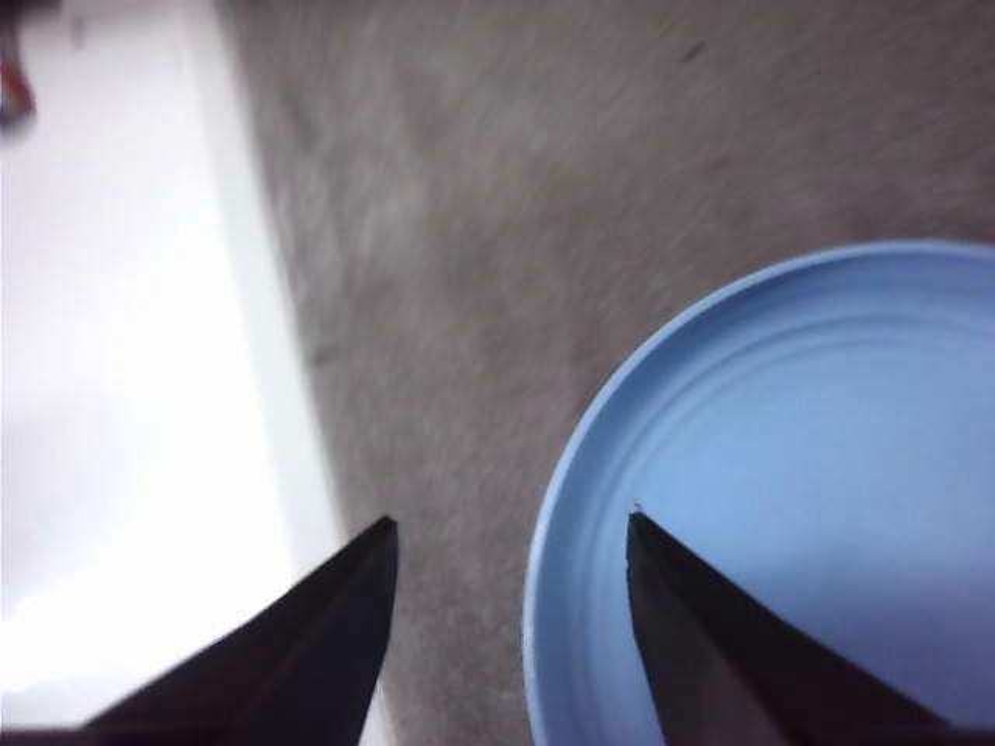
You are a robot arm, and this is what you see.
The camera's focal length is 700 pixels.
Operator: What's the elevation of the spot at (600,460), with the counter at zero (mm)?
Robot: It's 17 mm up.
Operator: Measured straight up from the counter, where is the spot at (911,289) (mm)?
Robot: It's 20 mm up.
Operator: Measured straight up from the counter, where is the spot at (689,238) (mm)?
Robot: Its height is 0 mm.
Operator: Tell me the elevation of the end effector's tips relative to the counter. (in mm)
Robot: The drop is 78 mm.
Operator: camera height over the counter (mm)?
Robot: It's 204 mm up.
